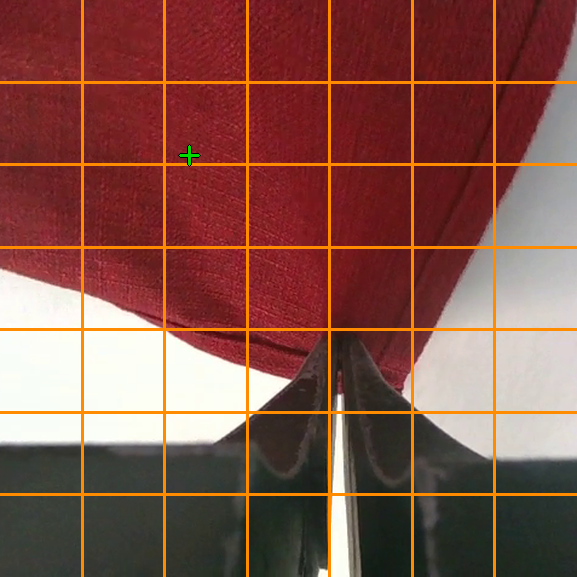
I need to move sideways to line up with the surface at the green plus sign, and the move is 4 cm left.
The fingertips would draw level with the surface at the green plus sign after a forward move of 3 cm.
